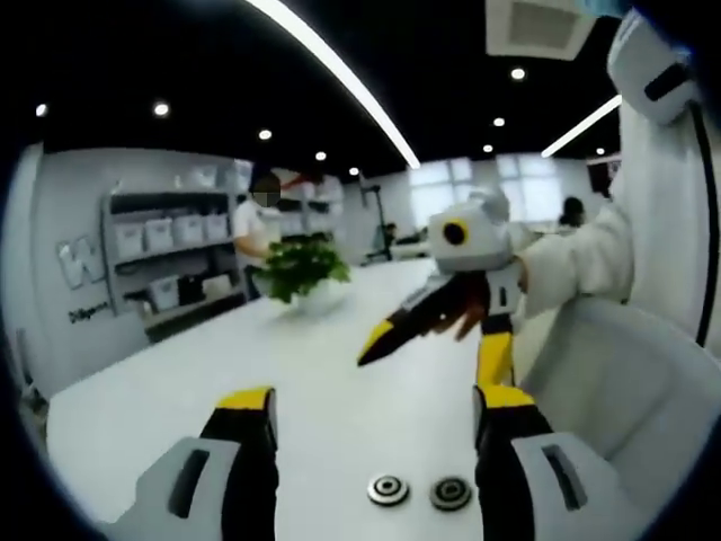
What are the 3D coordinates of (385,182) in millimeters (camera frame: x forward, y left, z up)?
(5319, -392, 2214)

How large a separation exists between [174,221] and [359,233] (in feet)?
13.482

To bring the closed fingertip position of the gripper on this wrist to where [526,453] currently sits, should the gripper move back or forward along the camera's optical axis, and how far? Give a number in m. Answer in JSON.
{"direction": "back", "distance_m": 0.068}

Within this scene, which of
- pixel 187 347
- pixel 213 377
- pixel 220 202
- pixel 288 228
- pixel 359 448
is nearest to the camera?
pixel 359 448

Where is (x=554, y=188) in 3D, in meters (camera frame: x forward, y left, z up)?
(3.862, -4.106, 1.938)

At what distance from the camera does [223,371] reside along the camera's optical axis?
0.499m

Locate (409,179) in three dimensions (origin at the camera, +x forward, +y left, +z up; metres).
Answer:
(5.112, -0.920, 2.204)

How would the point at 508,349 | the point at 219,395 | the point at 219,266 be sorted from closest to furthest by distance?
the point at 508,349 → the point at 219,395 → the point at 219,266

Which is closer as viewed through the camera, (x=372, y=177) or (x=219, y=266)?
(x=219, y=266)

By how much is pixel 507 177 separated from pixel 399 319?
550.7 cm

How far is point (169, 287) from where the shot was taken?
65.48 inches

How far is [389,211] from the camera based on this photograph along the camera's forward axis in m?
5.354

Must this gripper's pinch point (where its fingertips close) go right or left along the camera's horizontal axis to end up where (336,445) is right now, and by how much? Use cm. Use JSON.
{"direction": "left", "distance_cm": 4.9}

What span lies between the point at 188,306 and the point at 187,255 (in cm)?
78.8

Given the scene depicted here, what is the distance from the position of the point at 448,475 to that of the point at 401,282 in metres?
1.053

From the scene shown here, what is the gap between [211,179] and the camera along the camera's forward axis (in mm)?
2000

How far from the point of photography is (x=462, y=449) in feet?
0.743

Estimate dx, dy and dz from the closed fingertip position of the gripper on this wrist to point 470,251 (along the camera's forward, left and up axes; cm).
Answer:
(9.0, -8.9, 8.1)

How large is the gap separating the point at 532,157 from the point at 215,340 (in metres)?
5.998

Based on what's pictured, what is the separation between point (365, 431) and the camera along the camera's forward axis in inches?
11.62

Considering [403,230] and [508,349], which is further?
[403,230]

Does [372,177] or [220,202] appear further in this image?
[372,177]

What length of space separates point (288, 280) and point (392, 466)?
0.707m

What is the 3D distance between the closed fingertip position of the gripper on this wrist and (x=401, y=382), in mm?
323

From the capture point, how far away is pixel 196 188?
174.2 centimetres

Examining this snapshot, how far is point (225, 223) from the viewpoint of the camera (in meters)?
2.098

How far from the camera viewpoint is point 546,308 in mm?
229
